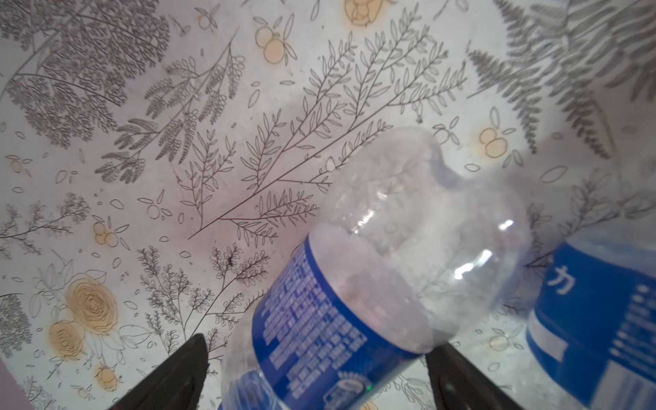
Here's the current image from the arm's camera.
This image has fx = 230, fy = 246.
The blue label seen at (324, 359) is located 3 cm from the end effector's fingertips.
